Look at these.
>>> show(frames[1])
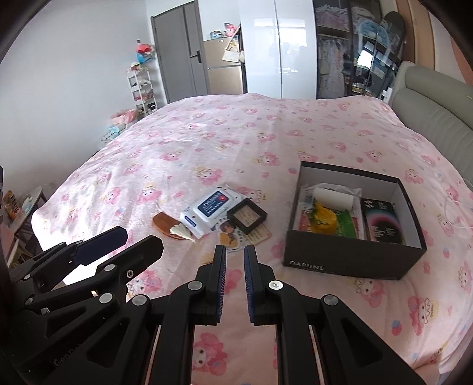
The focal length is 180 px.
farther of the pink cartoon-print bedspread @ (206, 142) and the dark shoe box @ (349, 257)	The pink cartoon-print bedspread
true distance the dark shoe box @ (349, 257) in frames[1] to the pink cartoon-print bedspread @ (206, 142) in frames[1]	26.3 inches
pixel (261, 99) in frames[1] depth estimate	40.8 inches
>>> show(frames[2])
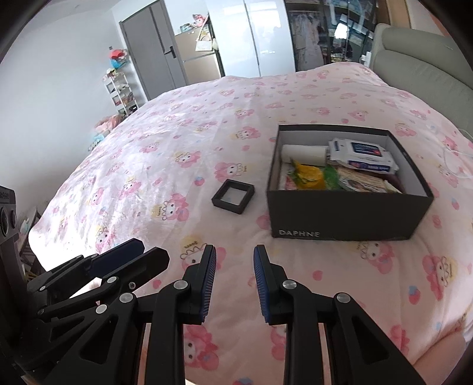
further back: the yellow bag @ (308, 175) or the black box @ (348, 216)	The yellow bag
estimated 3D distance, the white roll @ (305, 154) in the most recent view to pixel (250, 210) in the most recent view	6.6 inches
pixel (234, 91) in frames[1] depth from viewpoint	75.9 inches
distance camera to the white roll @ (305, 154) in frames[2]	14.1 inches
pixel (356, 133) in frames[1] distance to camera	26.9 inches
